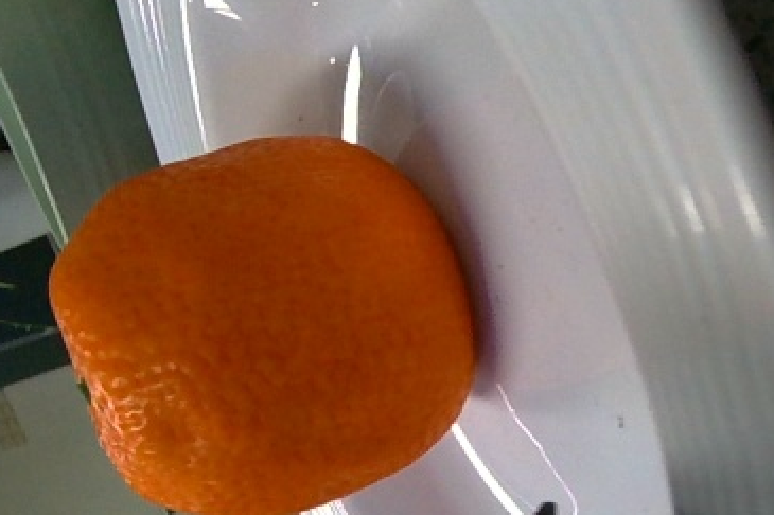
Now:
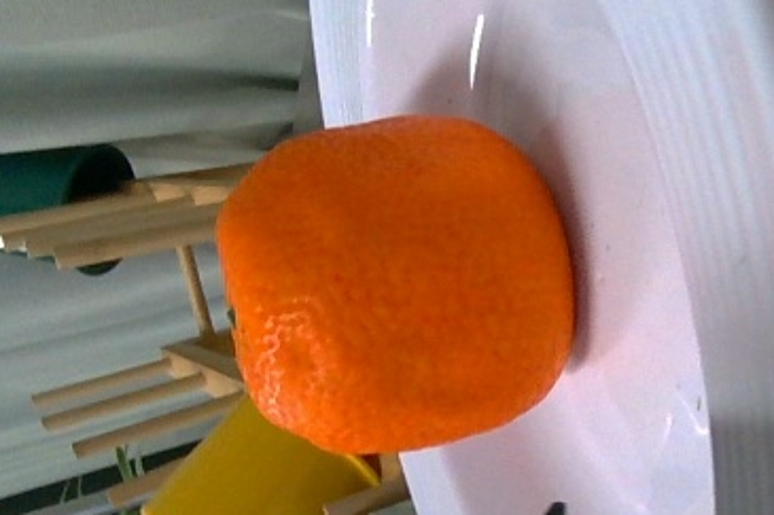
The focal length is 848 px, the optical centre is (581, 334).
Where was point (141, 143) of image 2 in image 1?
out of view
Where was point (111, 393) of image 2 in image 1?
out of view
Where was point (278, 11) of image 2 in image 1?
out of view
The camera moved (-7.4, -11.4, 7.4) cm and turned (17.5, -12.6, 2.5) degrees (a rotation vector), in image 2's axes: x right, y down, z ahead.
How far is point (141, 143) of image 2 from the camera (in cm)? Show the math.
In image 1: out of view, so can't triangulate
Depth by eye ≈ 49.4 cm
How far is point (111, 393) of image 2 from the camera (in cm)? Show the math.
In image 1: out of view, so can't triangulate
Depth by eye ≈ 49.6 cm
